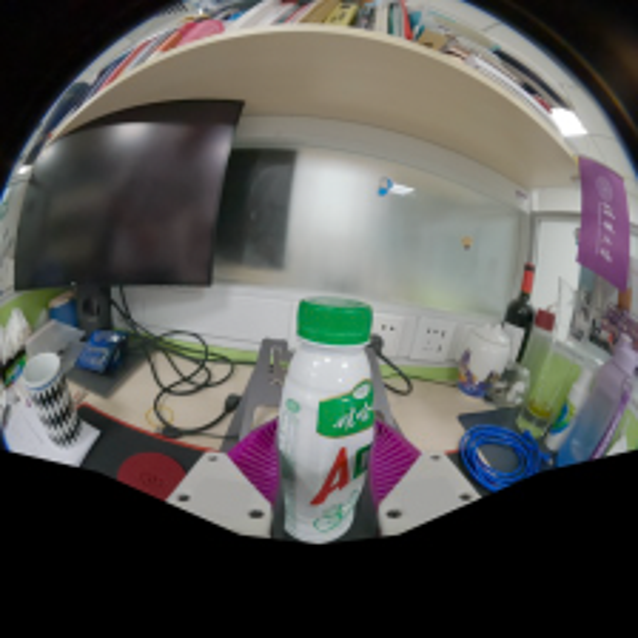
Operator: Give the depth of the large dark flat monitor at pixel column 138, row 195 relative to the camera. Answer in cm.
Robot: Approximately 26.8 cm.
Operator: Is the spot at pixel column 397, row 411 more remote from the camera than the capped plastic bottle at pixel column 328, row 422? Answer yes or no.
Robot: Yes.
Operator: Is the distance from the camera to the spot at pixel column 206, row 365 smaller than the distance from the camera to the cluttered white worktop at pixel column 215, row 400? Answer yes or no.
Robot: No.
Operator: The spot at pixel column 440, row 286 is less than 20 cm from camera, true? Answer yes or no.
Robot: No.
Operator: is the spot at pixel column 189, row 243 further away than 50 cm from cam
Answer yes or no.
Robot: No.
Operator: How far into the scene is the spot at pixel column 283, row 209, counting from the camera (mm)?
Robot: Approximately 391 mm.
